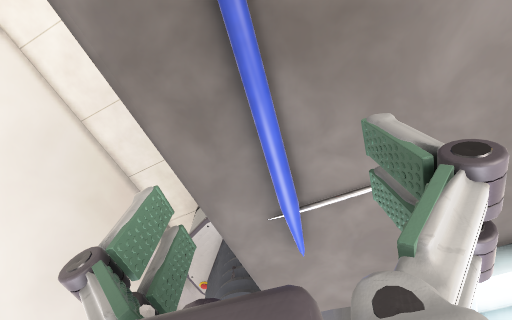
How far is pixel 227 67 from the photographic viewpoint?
0.590 ft

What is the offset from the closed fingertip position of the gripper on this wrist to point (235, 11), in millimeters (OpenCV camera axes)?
(-19, -111, 13)

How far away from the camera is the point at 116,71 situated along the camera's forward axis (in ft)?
0.593

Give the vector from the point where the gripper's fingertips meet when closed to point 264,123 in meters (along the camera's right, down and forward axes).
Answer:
(0.000, -0.046, 0.044)

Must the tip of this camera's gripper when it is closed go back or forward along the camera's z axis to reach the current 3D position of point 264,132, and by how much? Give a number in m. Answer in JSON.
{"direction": "forward", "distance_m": 0.048}

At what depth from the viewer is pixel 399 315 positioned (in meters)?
0.040

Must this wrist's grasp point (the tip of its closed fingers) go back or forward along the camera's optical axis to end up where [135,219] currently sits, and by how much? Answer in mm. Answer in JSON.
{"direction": "back", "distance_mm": 27}

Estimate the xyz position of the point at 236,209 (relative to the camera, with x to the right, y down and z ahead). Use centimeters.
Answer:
(-2.0, 5.0, 24.0)

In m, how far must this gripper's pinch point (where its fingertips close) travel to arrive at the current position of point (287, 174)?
0.069

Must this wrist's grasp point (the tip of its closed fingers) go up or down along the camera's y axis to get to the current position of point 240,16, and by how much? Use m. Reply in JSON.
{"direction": "up", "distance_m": 0.109}

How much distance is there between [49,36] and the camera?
83.3 cm

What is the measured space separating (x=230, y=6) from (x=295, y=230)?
191mm

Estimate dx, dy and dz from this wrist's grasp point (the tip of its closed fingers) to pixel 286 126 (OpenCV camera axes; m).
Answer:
(0.019, -0.047, 0.066)

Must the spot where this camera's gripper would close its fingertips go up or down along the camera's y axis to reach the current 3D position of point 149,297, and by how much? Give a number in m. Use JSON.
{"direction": "down", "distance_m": 0.043}

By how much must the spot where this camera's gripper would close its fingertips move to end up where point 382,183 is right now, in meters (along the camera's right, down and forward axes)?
(0.056, -0.006, -0.019)

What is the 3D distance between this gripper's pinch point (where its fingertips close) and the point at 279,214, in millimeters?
116

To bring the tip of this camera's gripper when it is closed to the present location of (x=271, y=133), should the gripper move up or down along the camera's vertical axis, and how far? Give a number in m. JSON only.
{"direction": "up", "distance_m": 0.039}

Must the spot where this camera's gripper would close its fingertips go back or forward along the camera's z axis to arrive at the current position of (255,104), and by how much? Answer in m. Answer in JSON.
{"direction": "forward", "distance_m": 0.039}
